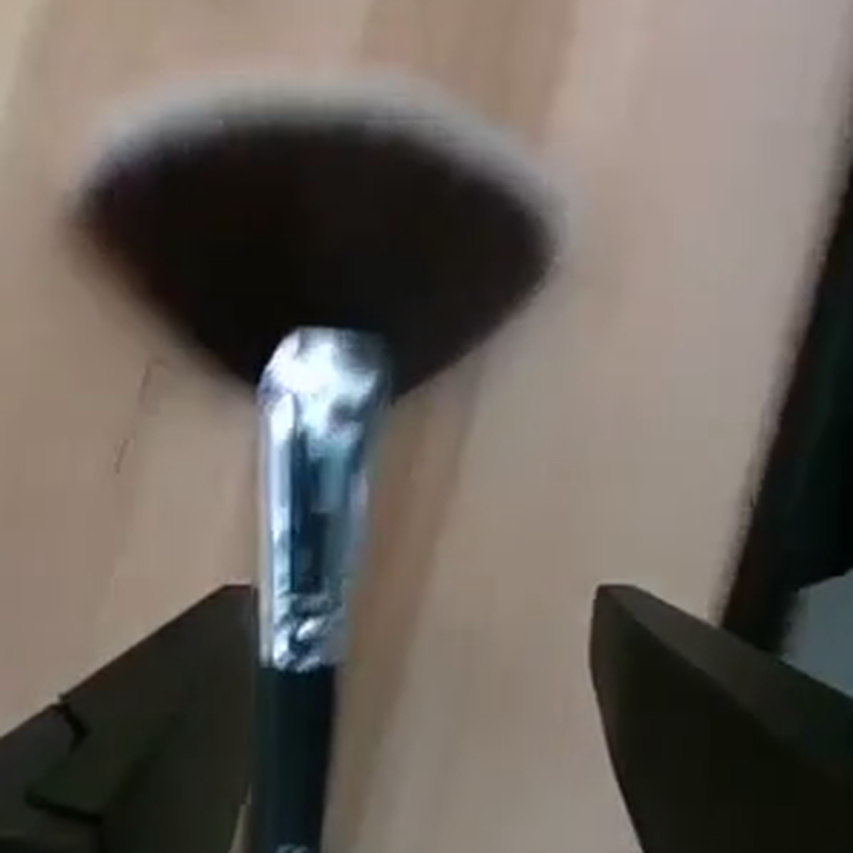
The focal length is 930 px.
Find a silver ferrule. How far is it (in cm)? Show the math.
Position in the image: (326, 369)
Edge pixels: (323, 329), (323, 666)
Size in the image = 666 - 329 = 337 px
Physical size ≈ 4.8 cm
Distance = focal length · physical size / size in the image = 930 · 4.8 / 337 = 13.2 cm
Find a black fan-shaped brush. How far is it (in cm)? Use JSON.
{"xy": [320, 218], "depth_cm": 13.3}
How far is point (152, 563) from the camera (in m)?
0.134
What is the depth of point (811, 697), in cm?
7.5
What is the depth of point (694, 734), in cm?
8.2
